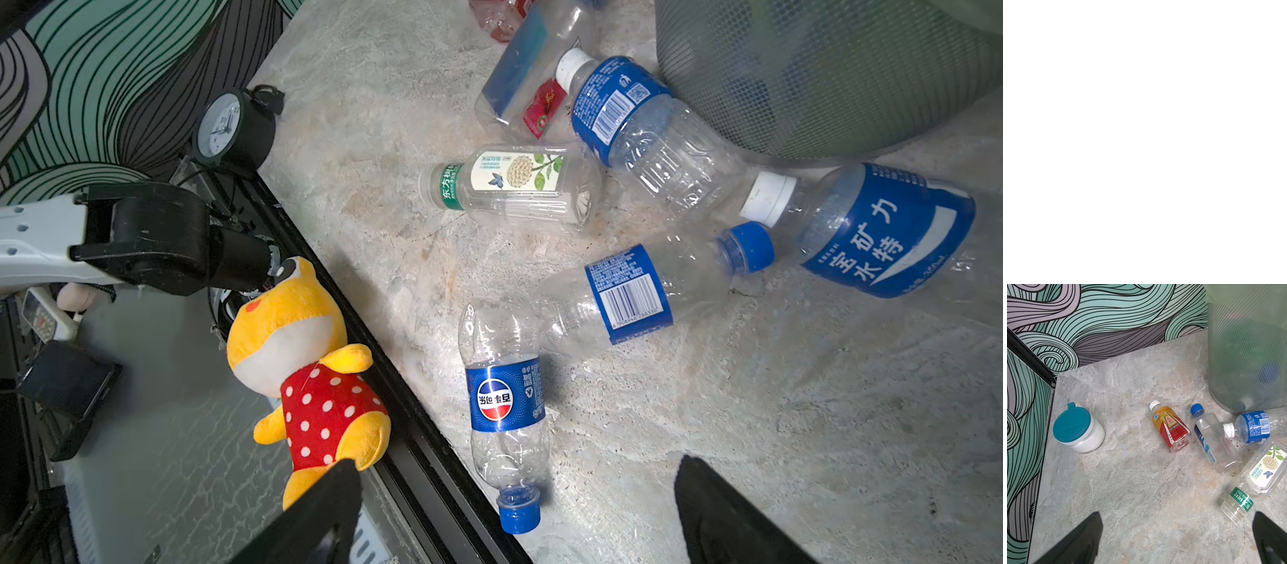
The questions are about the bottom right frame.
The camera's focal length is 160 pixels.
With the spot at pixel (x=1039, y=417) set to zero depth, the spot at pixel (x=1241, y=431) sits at -28.3 cm.
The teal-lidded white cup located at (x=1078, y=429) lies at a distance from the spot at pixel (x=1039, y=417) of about 27.9 cm.
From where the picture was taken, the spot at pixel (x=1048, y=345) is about 59.4 cm away.
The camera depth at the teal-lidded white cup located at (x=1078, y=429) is 38.1 cm.
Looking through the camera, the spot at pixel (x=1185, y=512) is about 30.4 cm away.
